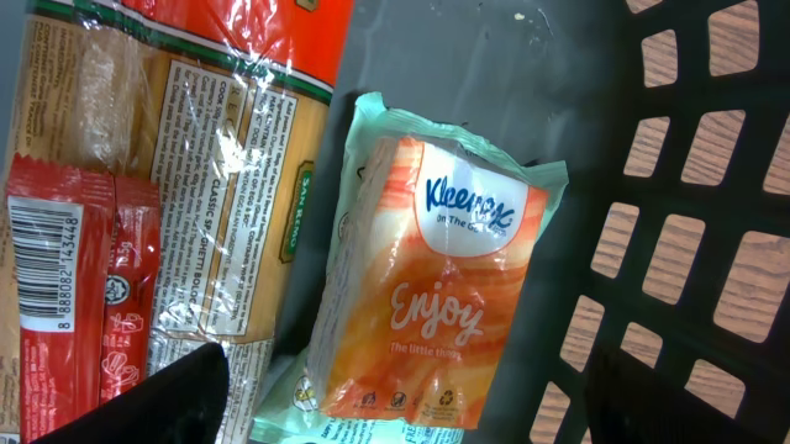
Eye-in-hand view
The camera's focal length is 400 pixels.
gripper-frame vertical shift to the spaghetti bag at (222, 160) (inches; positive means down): -1.5
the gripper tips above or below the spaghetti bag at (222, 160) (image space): below
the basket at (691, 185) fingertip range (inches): 4.1
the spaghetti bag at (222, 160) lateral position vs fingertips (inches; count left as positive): 1.9
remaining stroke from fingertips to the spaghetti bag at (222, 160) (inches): 1.5
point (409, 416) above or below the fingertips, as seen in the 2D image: below
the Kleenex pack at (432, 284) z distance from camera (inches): 4.3
